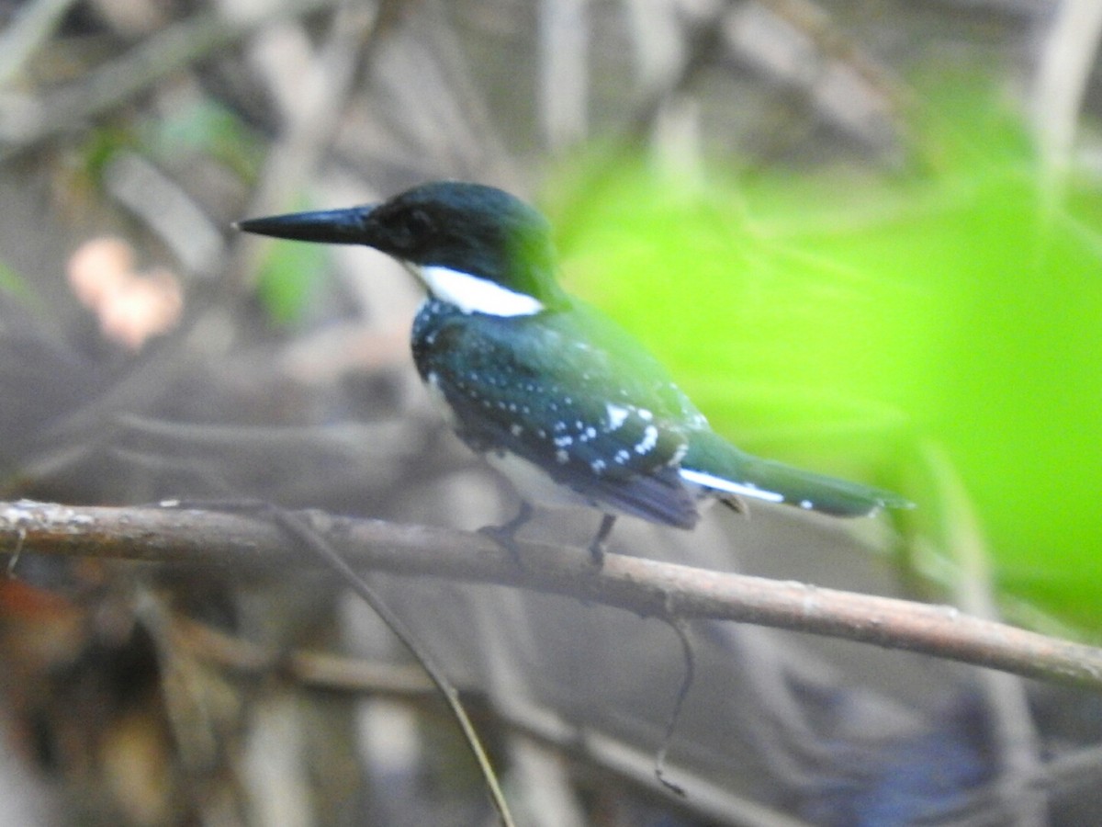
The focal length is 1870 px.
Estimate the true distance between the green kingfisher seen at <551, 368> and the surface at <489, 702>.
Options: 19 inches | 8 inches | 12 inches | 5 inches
8 inches
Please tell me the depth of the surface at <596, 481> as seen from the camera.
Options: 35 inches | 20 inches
20 inches
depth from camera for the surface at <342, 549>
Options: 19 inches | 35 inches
19 inches
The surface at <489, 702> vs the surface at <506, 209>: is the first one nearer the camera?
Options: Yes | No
No
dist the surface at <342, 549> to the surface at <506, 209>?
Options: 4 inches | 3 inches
4 inches
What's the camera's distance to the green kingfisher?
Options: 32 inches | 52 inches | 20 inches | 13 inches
20 inches
